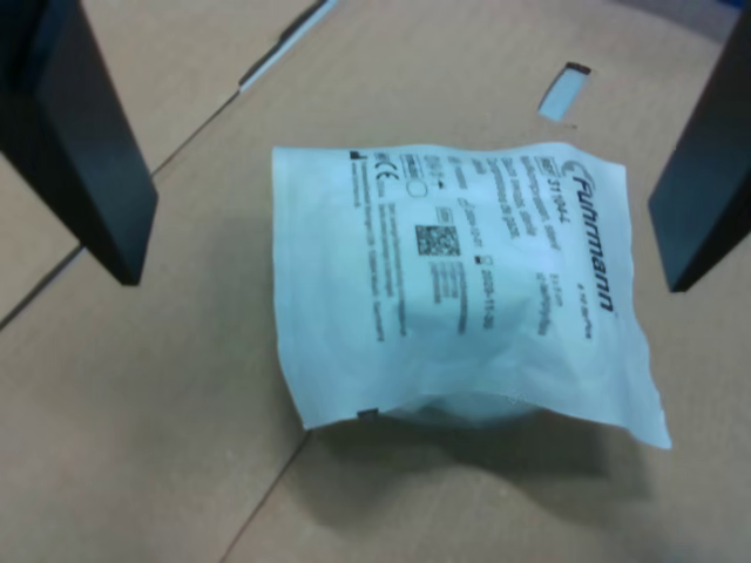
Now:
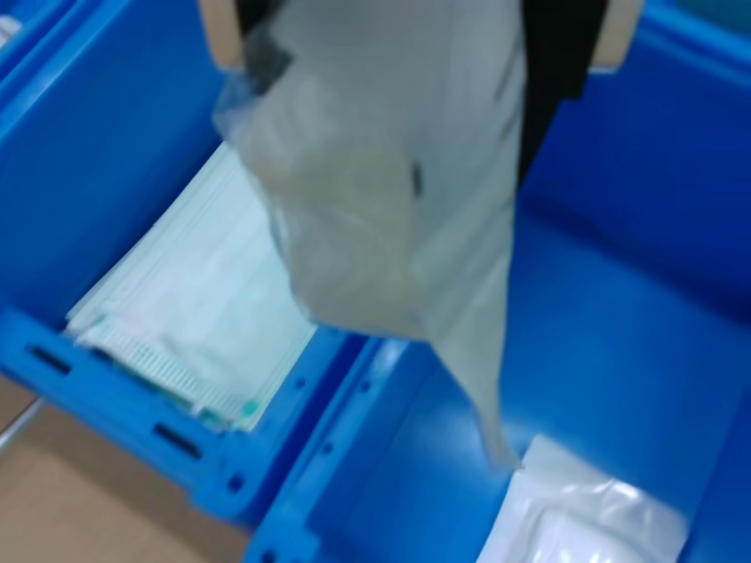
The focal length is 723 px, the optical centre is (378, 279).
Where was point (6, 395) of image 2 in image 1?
out of view
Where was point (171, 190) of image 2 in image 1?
out of view
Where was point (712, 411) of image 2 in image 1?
out of view
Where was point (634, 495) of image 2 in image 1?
out of view
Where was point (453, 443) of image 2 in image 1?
out of view
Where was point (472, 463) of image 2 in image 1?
out of view
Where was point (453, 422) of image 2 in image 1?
out of view
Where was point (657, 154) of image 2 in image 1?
out of view
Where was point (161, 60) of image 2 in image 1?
out of view
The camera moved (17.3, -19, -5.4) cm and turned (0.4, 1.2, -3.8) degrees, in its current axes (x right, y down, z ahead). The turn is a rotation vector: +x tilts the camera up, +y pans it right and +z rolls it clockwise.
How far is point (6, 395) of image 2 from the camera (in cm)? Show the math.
In image 1: out of view, so can't triangulate
Depth by eye ≈ 32.8 cm
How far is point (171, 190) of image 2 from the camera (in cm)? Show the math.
In image 1: out of view, so can't triangulate
Depth by eye ≈ 35.4 cm
